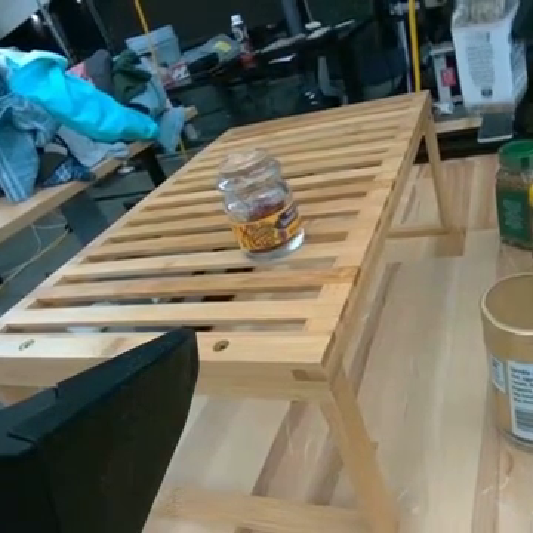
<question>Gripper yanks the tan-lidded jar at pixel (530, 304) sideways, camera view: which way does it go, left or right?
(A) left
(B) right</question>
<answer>A</answer>
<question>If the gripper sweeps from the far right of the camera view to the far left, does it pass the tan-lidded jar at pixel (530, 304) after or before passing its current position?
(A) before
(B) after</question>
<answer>A</answer>
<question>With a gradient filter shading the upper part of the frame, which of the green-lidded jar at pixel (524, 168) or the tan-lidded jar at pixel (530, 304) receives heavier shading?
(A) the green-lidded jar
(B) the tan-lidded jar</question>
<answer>A</answer>
